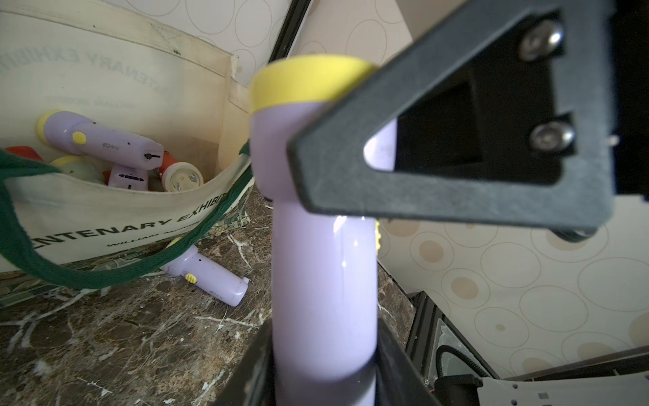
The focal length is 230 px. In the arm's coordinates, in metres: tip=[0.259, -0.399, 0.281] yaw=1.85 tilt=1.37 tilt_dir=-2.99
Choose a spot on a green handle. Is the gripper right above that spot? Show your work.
Green handle: at (105, 278)
Going straight down, the gripper lands at: (321, 331)
Gap right in the picture ≈ -0.118 m
Gap up in the picture ≈ 0.069 m
Picture right, in the arm's axes = (cos(yaw), sin(yaw)) = (cos(1.85), sin(1.85)) = (-0.276, 0.961)
Picture up, in the arm's axes = (-sin(yaw), cos(yaw)) = (-0.961, -0.276)
Move = gap right × picture right + gap up × picture up = -0.118 × (-0.276, 0.961) + 0.069 × (-0.961, -0.276) = (-0.034, -0.132) m
New position = tip + move = (0.259, -0.399) + (-0.034, -0.132) = (0.225, -0.531) m
Distance to move = √((-0.034)² + (-0.132)²) = 0.136 m
Lined up (within 0.02 m)? 0.136 ≥ 0.02, so no
